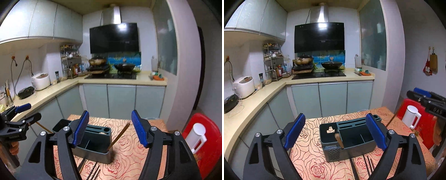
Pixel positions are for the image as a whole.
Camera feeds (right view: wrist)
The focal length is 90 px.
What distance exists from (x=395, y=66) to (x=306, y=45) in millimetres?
1318

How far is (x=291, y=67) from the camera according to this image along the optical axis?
1.365 metres

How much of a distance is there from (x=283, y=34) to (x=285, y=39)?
0.125 metres

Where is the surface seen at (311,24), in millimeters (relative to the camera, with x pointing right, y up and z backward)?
(-390, 1119, -1041)

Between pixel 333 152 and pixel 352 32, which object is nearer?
pixel 333 152

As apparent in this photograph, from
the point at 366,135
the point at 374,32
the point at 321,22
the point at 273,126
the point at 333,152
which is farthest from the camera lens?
the point at 321,22

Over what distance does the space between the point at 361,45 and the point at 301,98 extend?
4.463ft

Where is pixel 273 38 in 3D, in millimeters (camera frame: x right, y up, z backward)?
(-888, 781, -815)

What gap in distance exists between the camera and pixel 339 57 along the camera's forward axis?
145.4cm

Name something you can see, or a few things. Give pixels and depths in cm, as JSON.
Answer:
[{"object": "dark grey-green utensil holder", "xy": [349, 140], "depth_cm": 26.2}, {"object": "bench", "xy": [312, 159], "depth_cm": 26.1}]

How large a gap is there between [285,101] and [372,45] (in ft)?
4.620

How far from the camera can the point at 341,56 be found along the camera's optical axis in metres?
1.455

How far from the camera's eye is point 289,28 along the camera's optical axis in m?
1.098

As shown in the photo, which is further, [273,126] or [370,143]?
[273,126]

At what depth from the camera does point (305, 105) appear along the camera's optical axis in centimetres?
112.8

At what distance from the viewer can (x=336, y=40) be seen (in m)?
1.226

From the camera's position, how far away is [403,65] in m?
0.766

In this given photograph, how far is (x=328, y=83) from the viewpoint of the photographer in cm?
104.6
